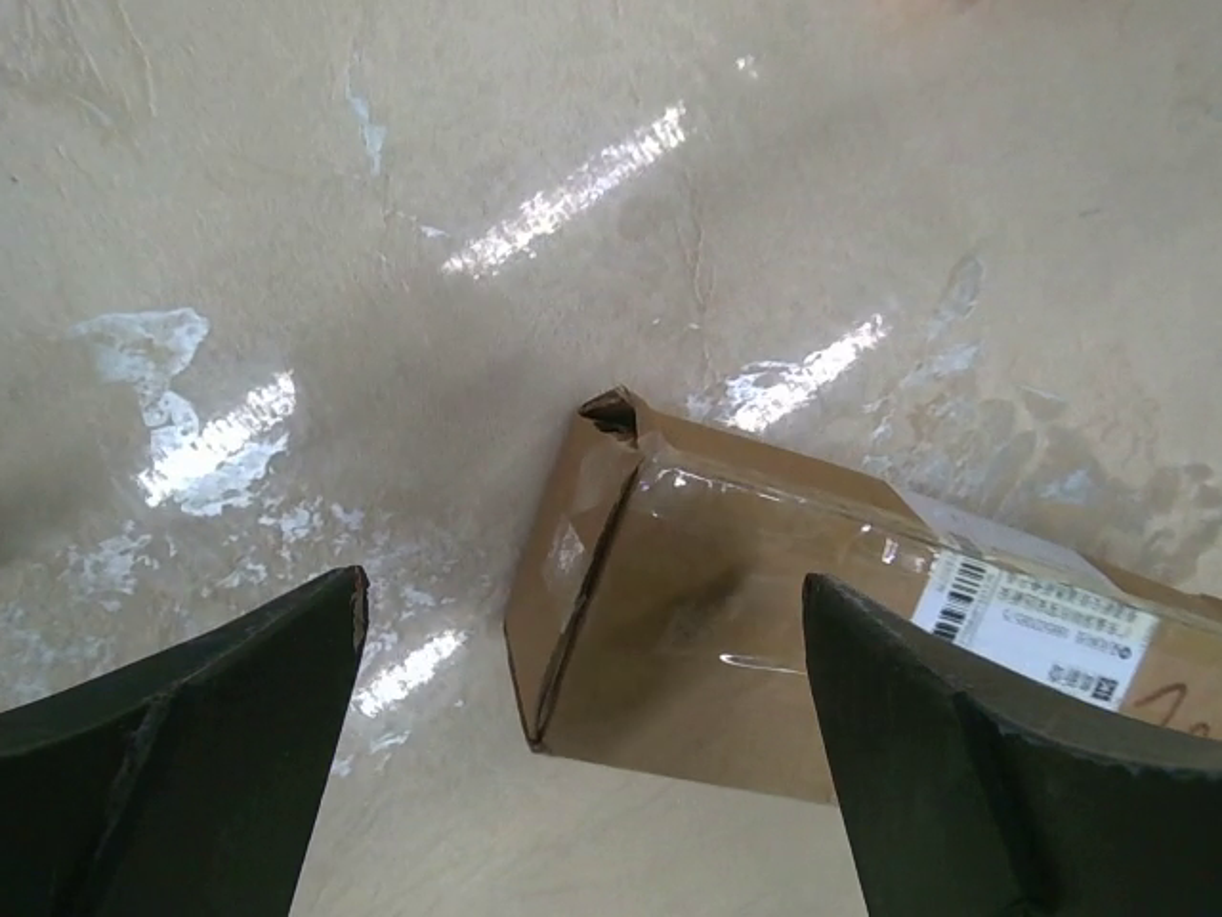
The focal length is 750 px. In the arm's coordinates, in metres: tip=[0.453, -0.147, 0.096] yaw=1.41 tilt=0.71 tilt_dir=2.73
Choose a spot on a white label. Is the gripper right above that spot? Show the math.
White label: at (974, 539)
Spot straight below the gripper: (568, 560)
Gap right in the image ≈ 0.110 m
Gap up in the image ≈ -0.002 m
Image right, in the arm's axes = (cos(yaw), sin(yaw)) = (cos(1.41), sin(1.41)) = (0.160, 0.987)
Image up, in the arm's axes = (-sin(yaw), cos(yaw)) = (-0.987, 0.160)
Move = gap right * image right + gap up * image up = 0.110 * (0.160, 0.987) + (-0.002) * (-0.987, 0.160) = (0.020, 0.108) m
New position = tip + move = (0.453, -0.147) + (0.020, 0.108) = (0.473, -0.039) m
Length of the move = sqrt(0.020^2 + 0.108^2) = 0.110 m
Lined up (within 0.02 m)? 0.110 >= 0.02, so no
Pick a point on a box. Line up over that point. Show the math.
Box: at (680, 530)
Spot straight below the gripper: (568, 560)
Gap right in the image ≈ 0.023 m
Gap up in the image ≈ 0.009 m
Image right, in the arm's axes = (cos(yaw), sin(yaw)) = (cos(1.41), sin(1.41)) = (0.160, 0.987)
Image up, in the arm's axes = (-sin(yaw), cos(yaw)) = (-0.987, 0.160)
Move = gap right * image right + gap up * image up = 0.023 * (0.160, 0.987) + 0.009 * (-0.987, 0.160) = (-0.005, 0.024) m
New position = tip + move = (0.453, -0.147) + (-0.005, 0.024) = (0.448, -0.123) m
Length of the move = sqrt((-0.005)^2 + 0.024^2) = 0.025 m
Already lined up (within 0.02 m)? 0.025 >= 0.02, so no
